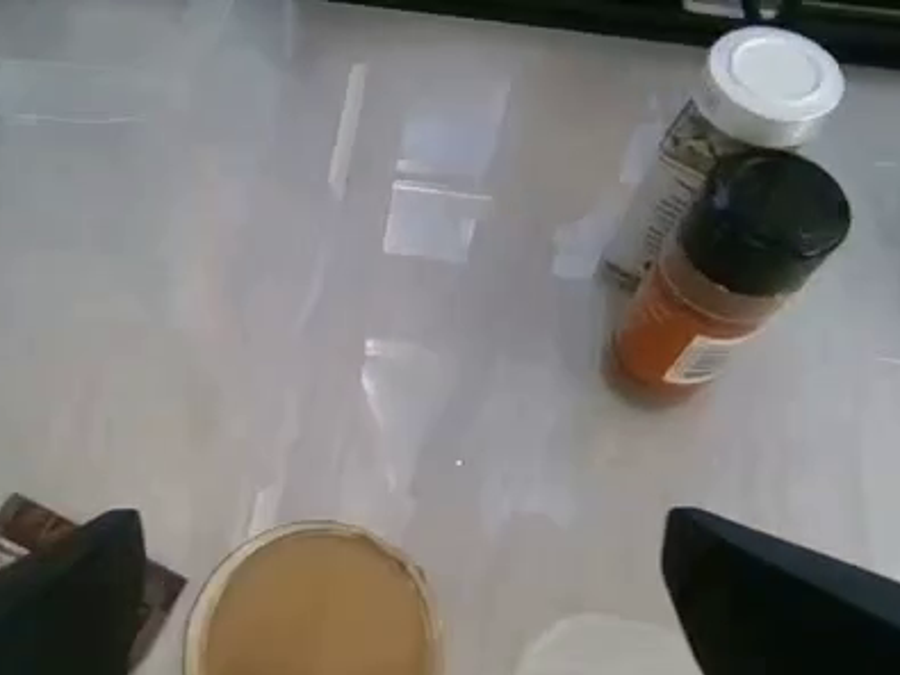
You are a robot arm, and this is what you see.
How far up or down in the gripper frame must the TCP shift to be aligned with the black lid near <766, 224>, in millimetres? up: 30 mm
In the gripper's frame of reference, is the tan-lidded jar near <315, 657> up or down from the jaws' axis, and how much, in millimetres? down: 55 mm
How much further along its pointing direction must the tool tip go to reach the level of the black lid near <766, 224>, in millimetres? 136 mm
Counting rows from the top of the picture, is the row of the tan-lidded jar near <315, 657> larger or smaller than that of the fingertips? larger
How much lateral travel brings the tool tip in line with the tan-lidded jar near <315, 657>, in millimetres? left: 17 mm
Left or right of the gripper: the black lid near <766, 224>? right
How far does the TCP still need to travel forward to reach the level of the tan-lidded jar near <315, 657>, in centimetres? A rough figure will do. 4 cm
